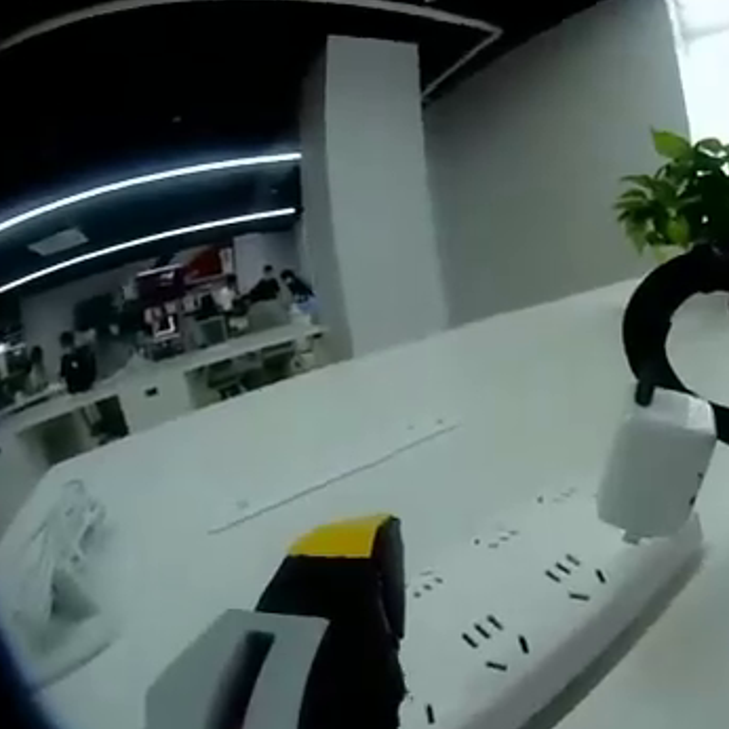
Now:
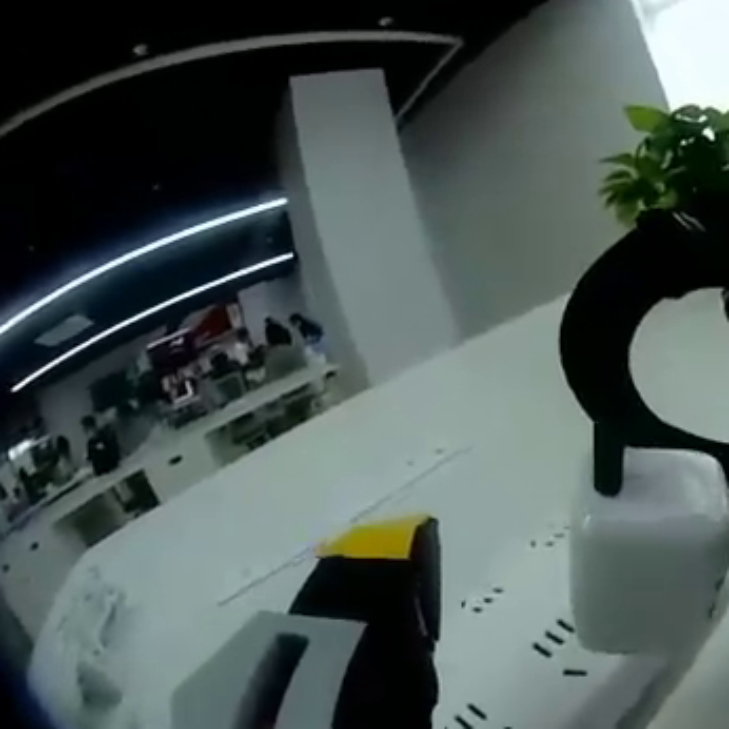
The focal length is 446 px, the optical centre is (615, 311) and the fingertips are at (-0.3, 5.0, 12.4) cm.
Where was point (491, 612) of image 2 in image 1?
[506, 548]
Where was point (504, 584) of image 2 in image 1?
[517, 528]
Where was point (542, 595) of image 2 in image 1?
[553, 536]
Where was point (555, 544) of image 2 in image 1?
[563, 500]
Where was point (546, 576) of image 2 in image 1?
[556, 522]
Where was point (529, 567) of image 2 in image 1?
[538, 517]
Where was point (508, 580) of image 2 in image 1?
[521, 525]
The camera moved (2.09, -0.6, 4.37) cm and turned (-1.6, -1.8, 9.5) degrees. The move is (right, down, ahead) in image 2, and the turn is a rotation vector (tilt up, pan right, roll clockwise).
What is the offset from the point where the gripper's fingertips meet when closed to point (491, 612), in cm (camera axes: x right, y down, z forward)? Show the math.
In image 1: (506, 548)
Lens distortion: too large to triangulate
Estimated depth ~ 13.2 cm
Right of the camera ~ -4.5 cm
Down from the camera ~ 11.0 cm
From the fingertips = (right, down, depth) - fingertips = (-4.5, 11.0, 13.2) - (-0.3, 5.0, 12.4) = (-4.2, 6.0, 0.8) cm
Between the fingers? no
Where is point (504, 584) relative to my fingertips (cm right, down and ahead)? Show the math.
In image 1: (517, 528)
Lens distortion: too large to triangulate
Estimated depth ~ 15.1 cm
Right of the camera ~ -4.5 cm
Down from the camera ~ 11.0 cm
From the fingertips = (right, down, depth) - fingertips = (-4.5, 11.0, 15.1) - (-0.3, 5.0, 12.4) = (-4.2, 6.0, 2.7) cm
Between the fingers? no
